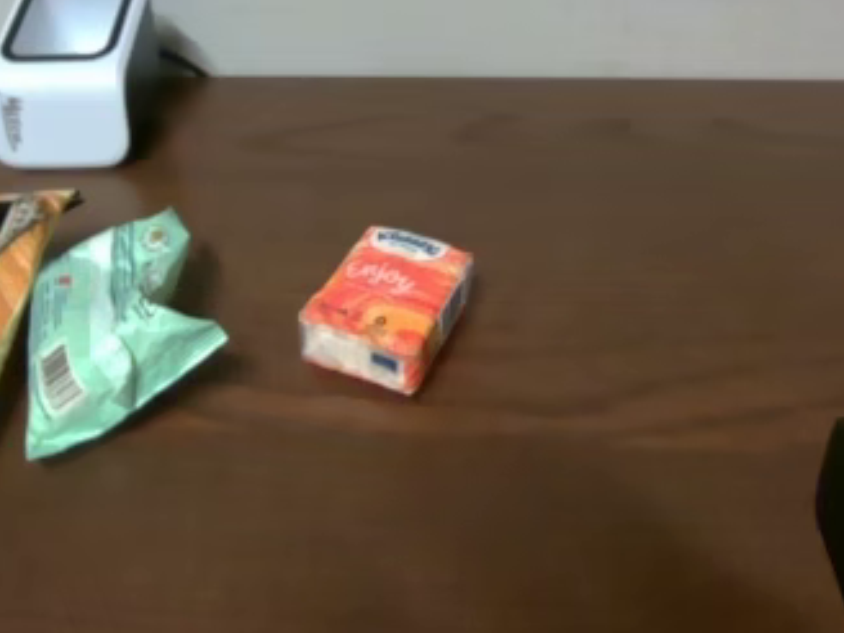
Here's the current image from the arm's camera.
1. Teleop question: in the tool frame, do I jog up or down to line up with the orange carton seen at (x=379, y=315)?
down
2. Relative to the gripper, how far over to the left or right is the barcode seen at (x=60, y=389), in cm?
11.8 cm to the left
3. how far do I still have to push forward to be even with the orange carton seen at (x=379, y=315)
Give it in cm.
21.1 cm
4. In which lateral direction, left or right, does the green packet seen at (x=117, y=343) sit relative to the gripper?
left
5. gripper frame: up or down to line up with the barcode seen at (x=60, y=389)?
down
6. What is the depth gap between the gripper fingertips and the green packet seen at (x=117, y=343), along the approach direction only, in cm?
19.0 cm
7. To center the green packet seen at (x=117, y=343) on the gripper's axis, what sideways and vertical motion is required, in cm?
9.8 cm to the left / 10.4 cm down
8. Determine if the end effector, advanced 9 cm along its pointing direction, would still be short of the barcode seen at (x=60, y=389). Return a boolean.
true
